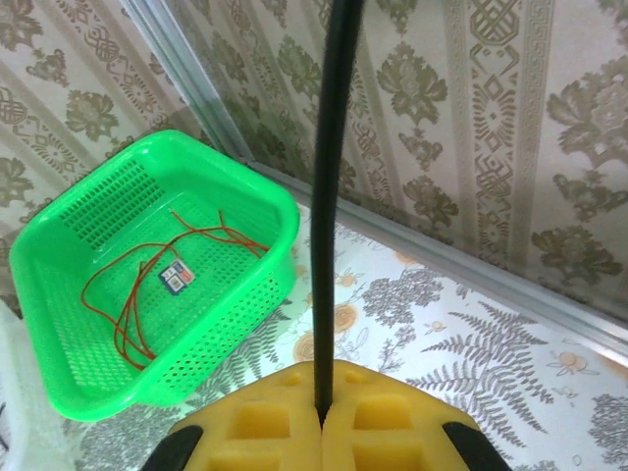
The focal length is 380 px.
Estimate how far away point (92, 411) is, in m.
0.283
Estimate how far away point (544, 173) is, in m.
0.279
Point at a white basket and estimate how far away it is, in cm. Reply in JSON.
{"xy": [31, 431], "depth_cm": 29.4}
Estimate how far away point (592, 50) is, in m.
0.202
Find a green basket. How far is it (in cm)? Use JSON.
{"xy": [116, 210], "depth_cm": 56.6}
